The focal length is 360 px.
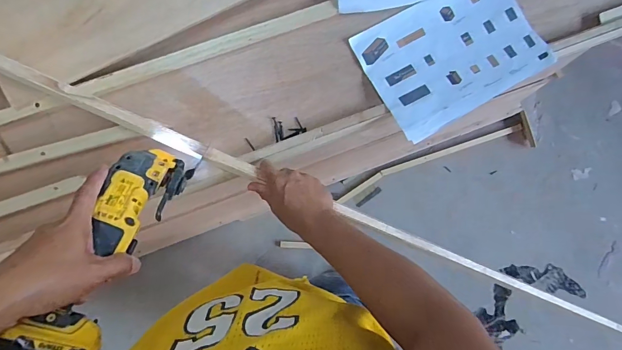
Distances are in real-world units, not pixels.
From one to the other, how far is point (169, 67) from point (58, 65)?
6.34 inches

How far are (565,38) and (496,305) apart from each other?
1016 millimetres

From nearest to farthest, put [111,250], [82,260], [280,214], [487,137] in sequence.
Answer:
[82,260] → [111,250] → [280,214] → [487,137]

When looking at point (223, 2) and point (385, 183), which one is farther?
point (385, 183)

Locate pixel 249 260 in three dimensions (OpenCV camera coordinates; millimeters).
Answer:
(-220, 311, 1370)

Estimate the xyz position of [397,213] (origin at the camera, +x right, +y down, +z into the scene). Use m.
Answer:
(0.347, 0.152, 1.417)

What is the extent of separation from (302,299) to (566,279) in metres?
1.294

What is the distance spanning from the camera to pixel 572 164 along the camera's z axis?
1317mm

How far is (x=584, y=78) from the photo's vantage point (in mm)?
1297

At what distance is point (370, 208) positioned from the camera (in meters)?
1.412

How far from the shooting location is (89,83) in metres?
0.586

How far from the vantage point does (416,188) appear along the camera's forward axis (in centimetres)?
139.6

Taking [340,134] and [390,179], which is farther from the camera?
[390,179]

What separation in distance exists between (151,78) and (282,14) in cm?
24.5

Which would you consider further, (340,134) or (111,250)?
(340,134)

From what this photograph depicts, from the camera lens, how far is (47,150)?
0.605 m

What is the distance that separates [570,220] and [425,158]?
0.572 m

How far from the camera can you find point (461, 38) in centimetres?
59.8

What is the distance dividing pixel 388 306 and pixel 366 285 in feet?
0.130

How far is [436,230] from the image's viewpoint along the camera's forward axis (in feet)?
4.571

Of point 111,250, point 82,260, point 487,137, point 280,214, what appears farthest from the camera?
point 487,137

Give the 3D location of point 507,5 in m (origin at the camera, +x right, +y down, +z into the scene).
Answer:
(0.345, -0.298, 0.593)

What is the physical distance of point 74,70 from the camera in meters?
0.585
